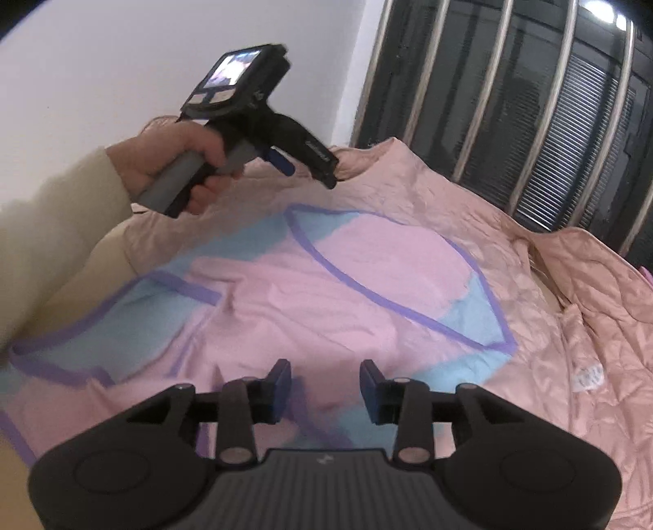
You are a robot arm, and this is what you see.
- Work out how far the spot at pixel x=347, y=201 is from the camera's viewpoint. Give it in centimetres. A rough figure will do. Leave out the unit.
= 47
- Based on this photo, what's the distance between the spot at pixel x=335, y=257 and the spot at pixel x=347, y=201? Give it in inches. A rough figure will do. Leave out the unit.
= 7
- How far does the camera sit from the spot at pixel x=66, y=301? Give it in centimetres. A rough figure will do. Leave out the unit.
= 21
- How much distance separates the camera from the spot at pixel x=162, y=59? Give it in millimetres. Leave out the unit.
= 334
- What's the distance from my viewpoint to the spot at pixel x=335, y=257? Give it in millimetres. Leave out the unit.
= 331
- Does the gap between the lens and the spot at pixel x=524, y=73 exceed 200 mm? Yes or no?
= Yes
